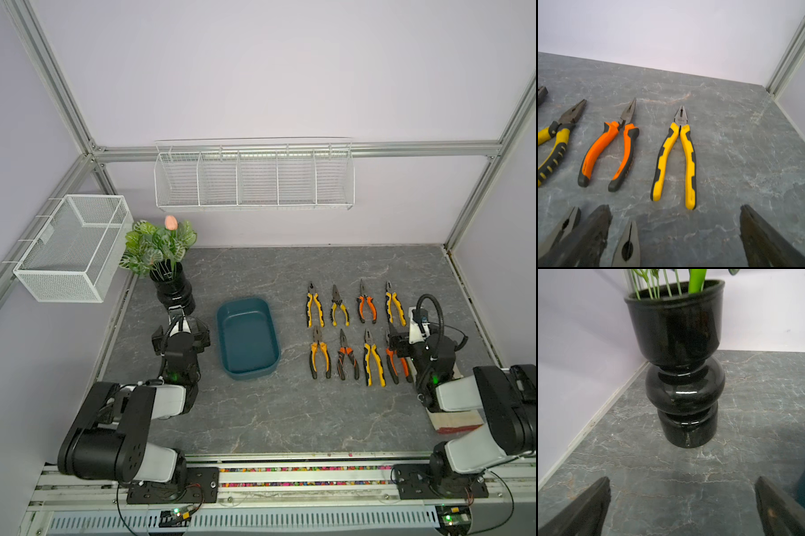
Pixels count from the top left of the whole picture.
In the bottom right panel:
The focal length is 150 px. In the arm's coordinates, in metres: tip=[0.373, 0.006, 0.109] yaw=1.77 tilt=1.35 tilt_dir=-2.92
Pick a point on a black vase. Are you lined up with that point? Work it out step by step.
Black vase: pixel (684, 389)
Where the gripper would land if lowered vertically: (690, 529)
Offset right in the picture ≈ 0.005 m (measured in the arm's xy plane; from this camera angle, the point appears left of the landing spot)
Offset up in the picture ≈ 0.098 m
Picture right, in the arm's axes = (cos(yaw), sin(yaw)) = (cos(1.77), sin(1.77)) = (-0.198, 0.980)
Picture up, in the arm's axes = (-sin(yaw), cos(yaw)) = (-0.980, -0.198)
Move = offset right × picture right + offset up × picture up = 0.005 × (-0.198, 0.980) + 0.098 × (-0.980, -0.198) = (-0.097, -0.015) m
Goal = tip + move = (0.373, 0.006) + (-0.097, -0.015) = (0.276, -0.009) m
Length of the move = √((-0.097)² + (-0.015)²) = 0.098 m
Lined up (within 0.02 m)? 0.098 ≥ 0.02, so no
